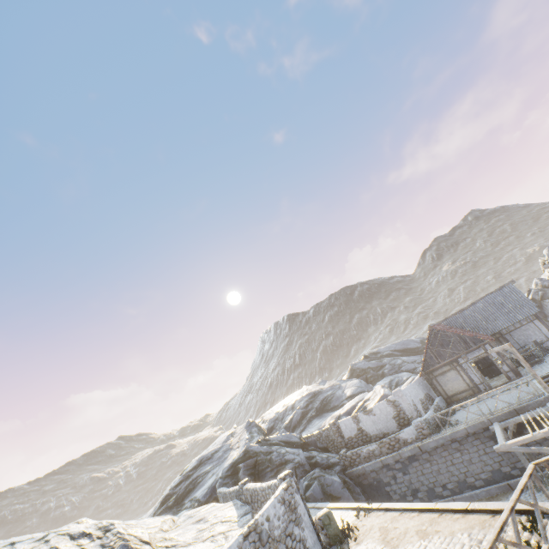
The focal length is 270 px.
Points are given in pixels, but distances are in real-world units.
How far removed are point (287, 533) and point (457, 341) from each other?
1904cm

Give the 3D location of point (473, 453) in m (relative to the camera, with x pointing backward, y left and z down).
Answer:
(-16.34, -11.87, 10.65)

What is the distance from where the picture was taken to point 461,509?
954 cm

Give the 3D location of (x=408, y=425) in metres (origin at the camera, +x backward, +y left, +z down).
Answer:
(-19.48, -9.53, 10.75)

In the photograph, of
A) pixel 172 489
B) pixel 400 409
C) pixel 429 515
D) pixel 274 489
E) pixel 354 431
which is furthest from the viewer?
pixel 172 489

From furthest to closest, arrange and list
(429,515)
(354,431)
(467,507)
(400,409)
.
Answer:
(354,431) → (400,409) → (429,515) → (467,507)

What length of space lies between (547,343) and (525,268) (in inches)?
2570

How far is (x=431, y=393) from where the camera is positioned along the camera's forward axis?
22.9m

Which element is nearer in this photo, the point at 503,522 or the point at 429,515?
the point at 503,522

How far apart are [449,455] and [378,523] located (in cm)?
843

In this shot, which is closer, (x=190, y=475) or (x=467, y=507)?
(x=467, y=507)

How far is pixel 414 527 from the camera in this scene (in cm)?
1015

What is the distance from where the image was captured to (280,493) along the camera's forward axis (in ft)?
37.2

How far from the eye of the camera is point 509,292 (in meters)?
25.8

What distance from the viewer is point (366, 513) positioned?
42.5 ft

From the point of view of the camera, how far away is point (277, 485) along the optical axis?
12.9 meters

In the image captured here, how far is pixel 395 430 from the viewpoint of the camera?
1995 cm

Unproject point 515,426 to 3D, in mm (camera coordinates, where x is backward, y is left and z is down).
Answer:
(-15492, -13580, 8593)

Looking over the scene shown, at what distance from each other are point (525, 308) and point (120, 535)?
32.7m

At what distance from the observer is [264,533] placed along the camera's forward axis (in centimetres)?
952

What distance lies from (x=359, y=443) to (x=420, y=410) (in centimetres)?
527

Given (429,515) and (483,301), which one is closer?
(429,515)

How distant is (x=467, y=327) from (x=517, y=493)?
76.8 ft
